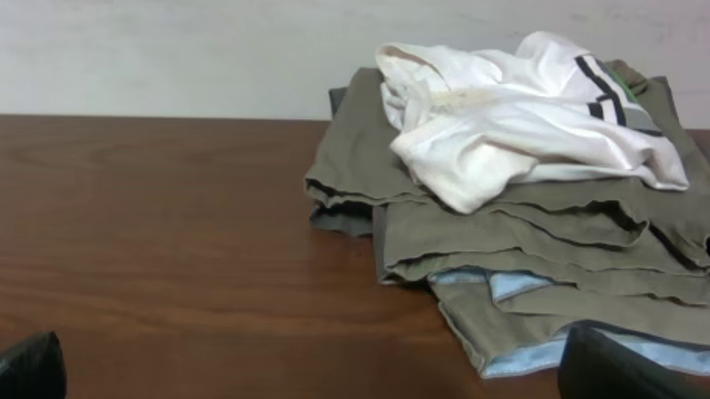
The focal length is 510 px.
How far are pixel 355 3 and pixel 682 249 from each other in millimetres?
387

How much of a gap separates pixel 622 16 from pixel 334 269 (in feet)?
1.424

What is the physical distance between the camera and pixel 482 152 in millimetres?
346

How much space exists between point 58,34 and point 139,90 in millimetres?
108

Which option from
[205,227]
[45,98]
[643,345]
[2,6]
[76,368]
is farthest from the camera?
[45,98]

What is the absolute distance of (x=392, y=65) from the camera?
1.588 ft

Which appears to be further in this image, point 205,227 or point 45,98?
point 45,98

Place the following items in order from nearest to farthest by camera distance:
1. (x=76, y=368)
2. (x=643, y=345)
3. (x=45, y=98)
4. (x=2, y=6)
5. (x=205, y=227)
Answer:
(x=76, y=368) → (x=643, y=345) → (x=205, y=227) → (x=2, y=6) → (x=45, y=98)

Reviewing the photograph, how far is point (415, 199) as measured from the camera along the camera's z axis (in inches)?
14.06

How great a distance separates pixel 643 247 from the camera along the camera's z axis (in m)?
0.326

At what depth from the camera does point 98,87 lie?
1.927 feet

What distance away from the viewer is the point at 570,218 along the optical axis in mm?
339

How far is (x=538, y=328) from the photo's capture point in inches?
12.46

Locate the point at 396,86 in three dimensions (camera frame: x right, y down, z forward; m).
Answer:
(0.037, -0.103, 0.462)

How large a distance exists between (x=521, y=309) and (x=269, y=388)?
15.9cm

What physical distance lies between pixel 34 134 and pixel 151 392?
0.418 metres

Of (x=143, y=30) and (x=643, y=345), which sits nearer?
(x=643, y=345)

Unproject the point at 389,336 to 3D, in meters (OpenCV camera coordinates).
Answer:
(0.021, 0.088, 0.331)

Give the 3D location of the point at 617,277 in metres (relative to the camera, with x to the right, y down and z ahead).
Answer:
(0.161, 0.048, 0.327)

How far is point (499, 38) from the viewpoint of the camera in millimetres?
573

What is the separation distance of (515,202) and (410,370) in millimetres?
129

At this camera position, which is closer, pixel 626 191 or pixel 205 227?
pixel 626 191

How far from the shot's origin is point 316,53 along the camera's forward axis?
575mm
